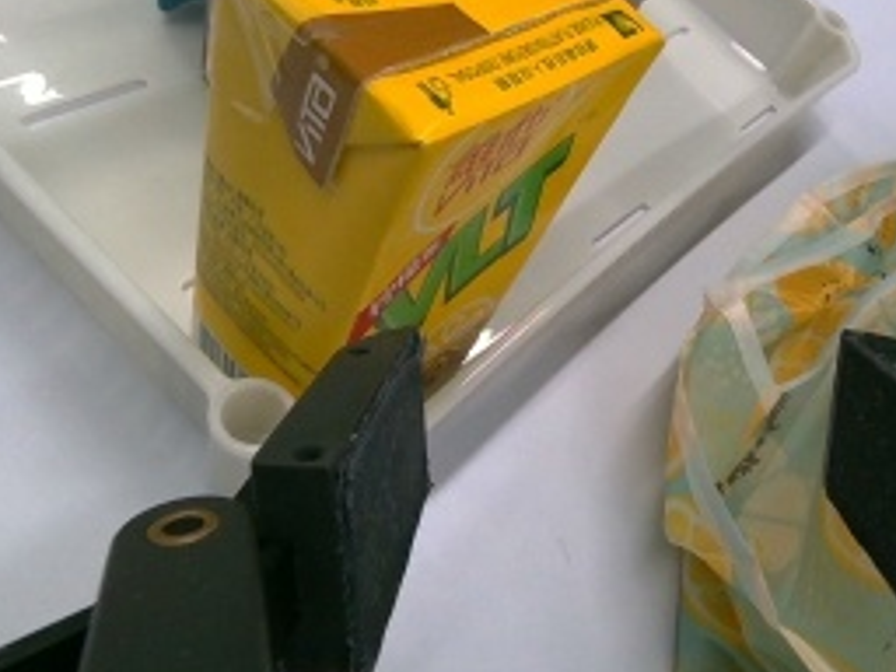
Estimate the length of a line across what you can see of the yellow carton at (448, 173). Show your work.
Physical size: about 7.1 cm
Edges: (208, 173), (579, 173)
Size in the image = 579 - 208 = 371 px
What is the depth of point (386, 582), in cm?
8.6
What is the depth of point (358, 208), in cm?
11.3
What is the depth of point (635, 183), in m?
0.283
